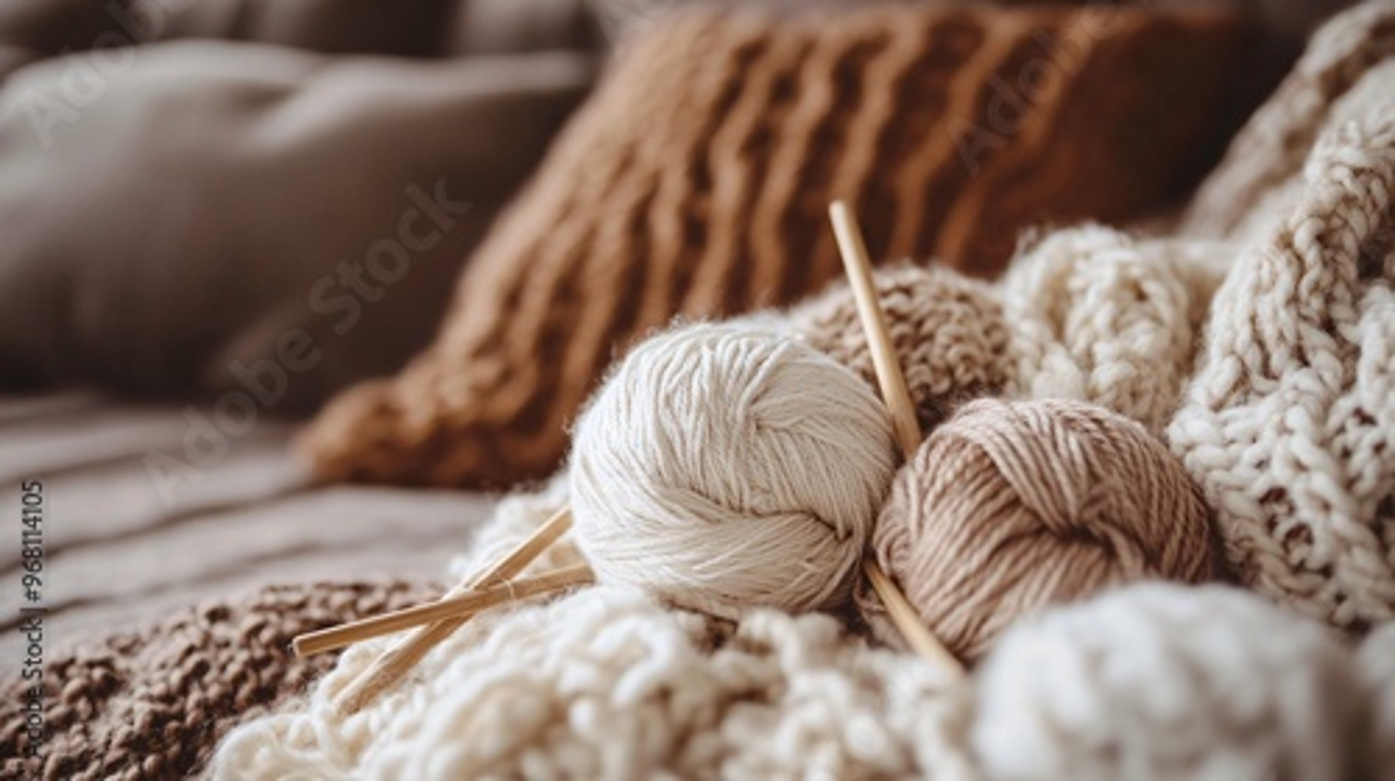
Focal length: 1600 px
The object referred to as the ball of yarn at column 1036, row 517 is roughly 8 cm long.
The real-world width of the white yarn ball at column 732, row 472 is close to 9 cm.
From the lens, the ball of yarn at column 1036, row 517 is about 41 cm away.
The scene depth at the white yarn ball at column 732, row 472 is 44 cm.
